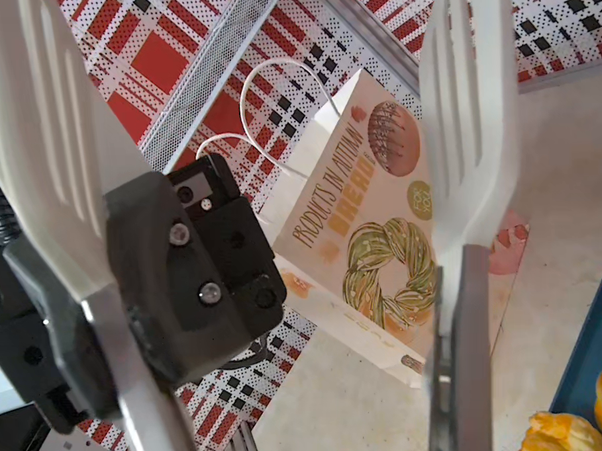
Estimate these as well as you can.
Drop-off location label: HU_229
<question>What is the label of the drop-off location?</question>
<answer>The drop-off location is labelled HU_229.</answer>
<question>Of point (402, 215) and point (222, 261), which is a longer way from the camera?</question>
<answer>Point (402, 215)</answer>
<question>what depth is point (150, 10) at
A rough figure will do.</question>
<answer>~781 millimetres</answer>
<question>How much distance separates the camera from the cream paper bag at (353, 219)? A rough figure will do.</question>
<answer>~414 millimetres</answer>
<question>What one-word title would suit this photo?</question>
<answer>Gripper</answer>
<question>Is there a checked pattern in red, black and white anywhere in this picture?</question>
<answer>Yes, there is a red, black and white checked pattern in view.</answer>
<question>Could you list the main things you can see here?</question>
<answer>I can see a printed paper bag with white handles, pale slotted gripper fingers, a black mechanical part with screws, a red, black and white patterned cloth, and part of a blue object with something orange-yellow beside it.</answer>
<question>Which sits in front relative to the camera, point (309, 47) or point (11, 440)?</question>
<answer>Point (11, 440)</answer>
